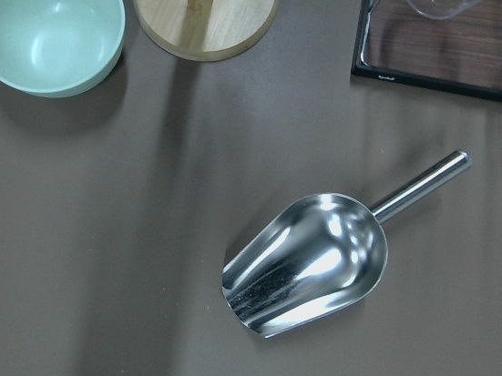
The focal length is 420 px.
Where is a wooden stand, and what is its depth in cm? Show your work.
Position in the image: (204, 16)
Endpoints: (138, 16), (273, 16)
Size in the image = 273 - 138 = 135 px
Actual size ≈ 13.6 cm
Distance = focal length * actual size / size in the image = 420 * 13.6 / 135 = 42.3 cm
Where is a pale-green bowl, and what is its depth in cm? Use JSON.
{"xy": [48, 28], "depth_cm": 42.1}
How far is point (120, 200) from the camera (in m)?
0.402
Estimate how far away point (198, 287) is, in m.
0.389
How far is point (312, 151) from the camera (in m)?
0.410
